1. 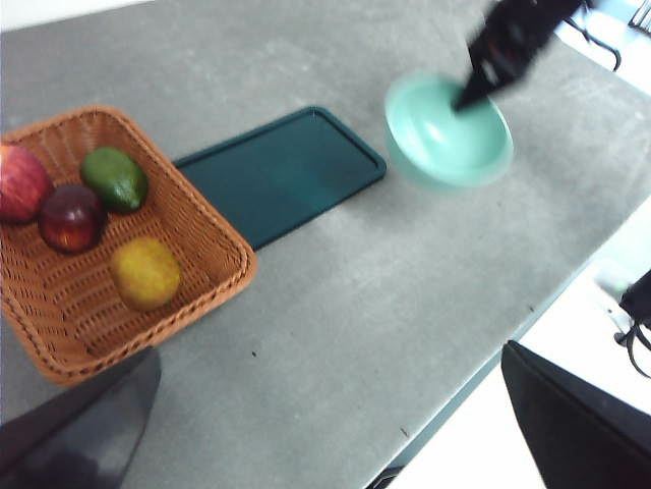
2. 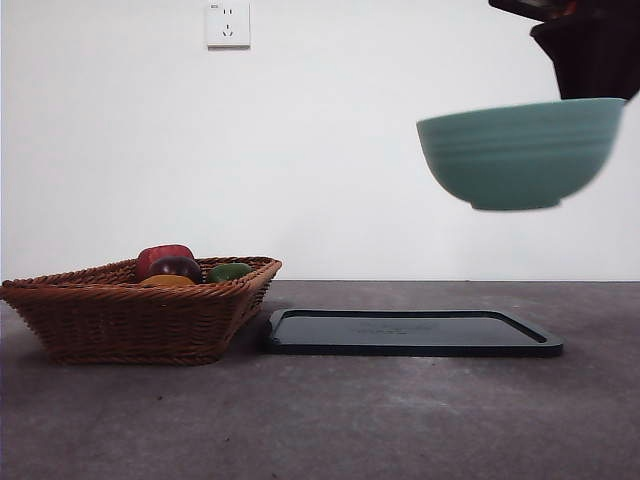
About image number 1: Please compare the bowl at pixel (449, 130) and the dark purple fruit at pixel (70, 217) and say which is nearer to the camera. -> dark purple fruit
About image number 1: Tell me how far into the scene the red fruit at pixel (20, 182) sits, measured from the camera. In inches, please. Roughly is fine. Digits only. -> 17
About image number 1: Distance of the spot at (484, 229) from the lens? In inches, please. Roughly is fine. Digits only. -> 24
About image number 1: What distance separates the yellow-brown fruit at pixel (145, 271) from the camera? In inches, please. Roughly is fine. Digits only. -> 16
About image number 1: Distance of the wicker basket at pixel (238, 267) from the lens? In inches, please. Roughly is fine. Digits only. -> 17
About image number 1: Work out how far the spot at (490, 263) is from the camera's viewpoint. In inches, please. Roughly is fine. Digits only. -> 22
